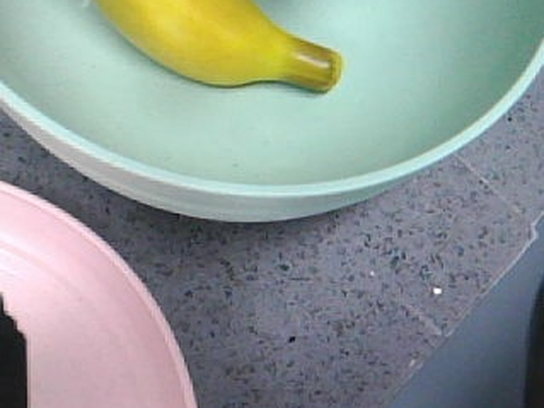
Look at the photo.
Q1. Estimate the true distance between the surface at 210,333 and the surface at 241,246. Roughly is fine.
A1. Estimated: 3 cm.

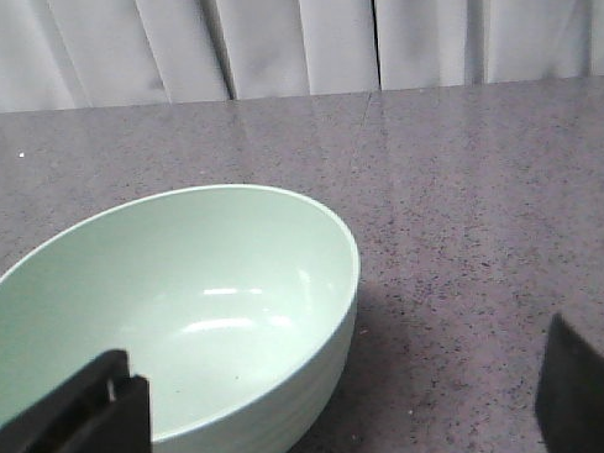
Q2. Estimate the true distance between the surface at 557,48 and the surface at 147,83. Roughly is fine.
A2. Estimated: 51 cm.

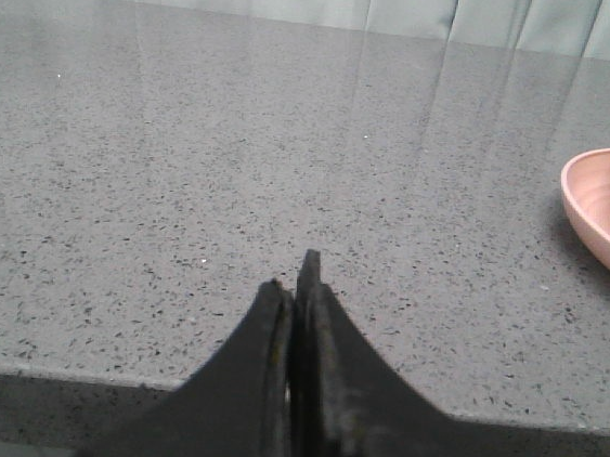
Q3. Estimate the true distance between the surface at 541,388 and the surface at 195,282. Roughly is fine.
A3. Estimated: 14 cm.

